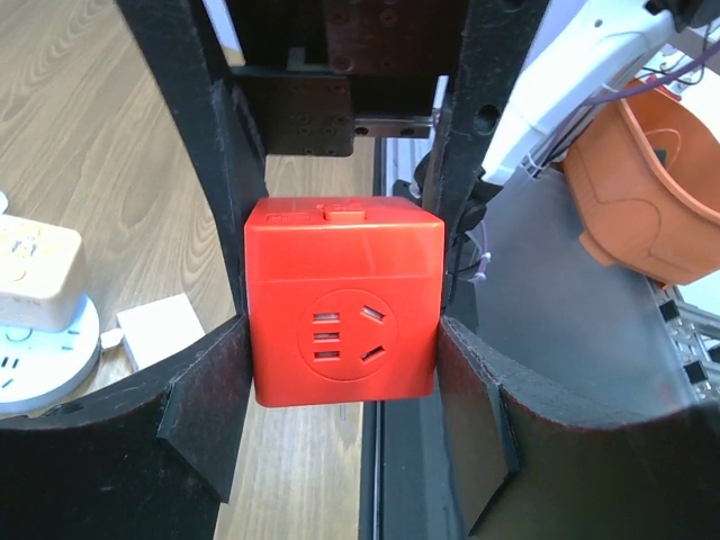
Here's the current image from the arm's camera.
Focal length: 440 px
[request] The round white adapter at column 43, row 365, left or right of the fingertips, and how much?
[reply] Left by 0.220m
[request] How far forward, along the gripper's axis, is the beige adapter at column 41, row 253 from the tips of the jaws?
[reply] 0.112m
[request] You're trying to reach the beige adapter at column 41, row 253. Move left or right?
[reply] Left
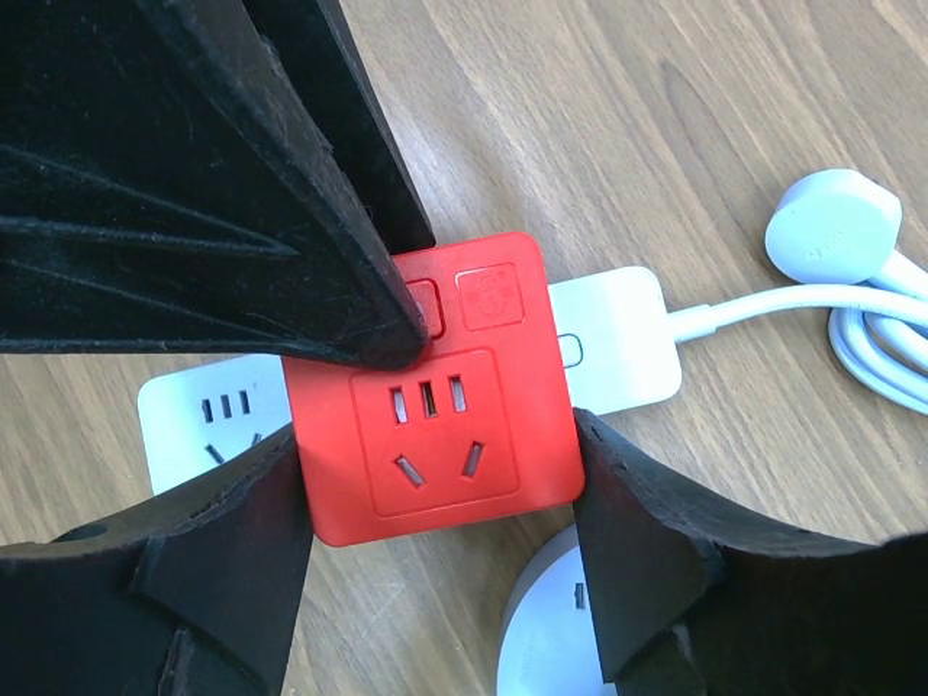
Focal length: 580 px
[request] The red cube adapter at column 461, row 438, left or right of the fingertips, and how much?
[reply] Right by 0.004m
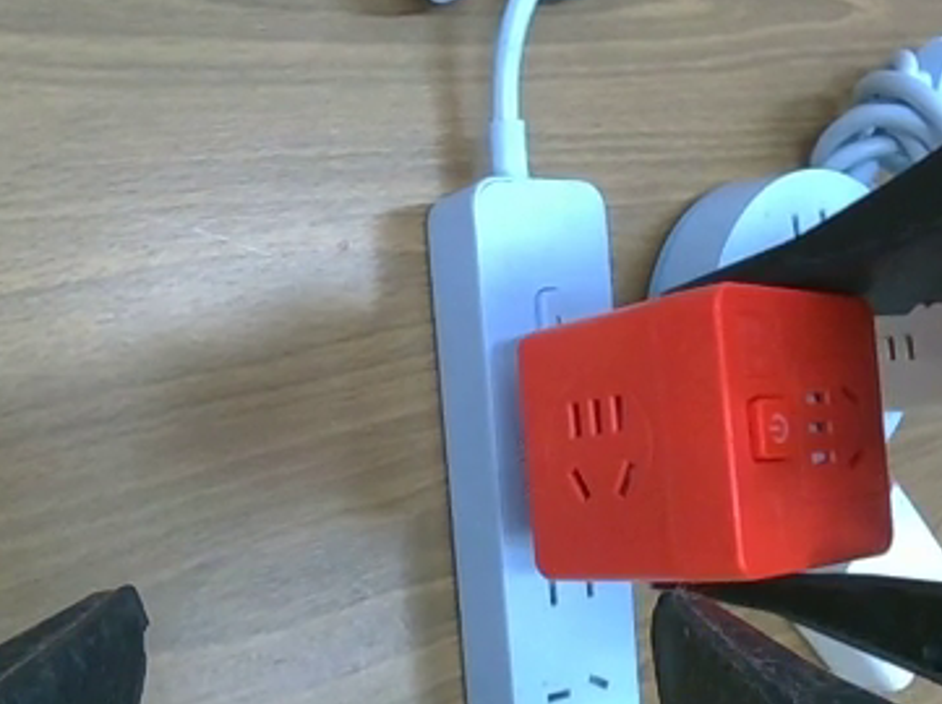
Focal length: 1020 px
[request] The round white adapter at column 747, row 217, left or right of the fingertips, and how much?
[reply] Right by 0.098m
